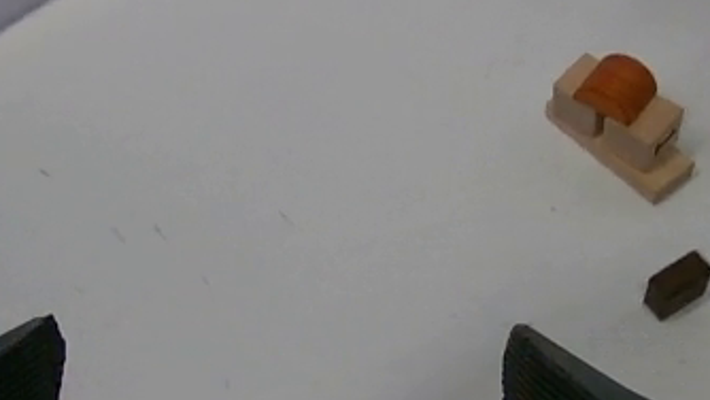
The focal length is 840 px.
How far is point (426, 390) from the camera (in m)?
0.453
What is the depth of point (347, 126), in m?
0.555
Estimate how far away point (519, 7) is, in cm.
57.0
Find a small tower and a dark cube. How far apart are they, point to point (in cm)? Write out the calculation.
Small tower: at (619, 120), depth ≈ 45.1 cm
Dark cube: at (677, 286), depth ≈ 42.3 cm
Gap across the image ≈ 9.1 cm
Depth gap = 45.1 - 42.3 = 2.8 cm
Distance = √(gap across the image² + depth gap²) = √(9.1² + 2.8²) = 9.5 cm
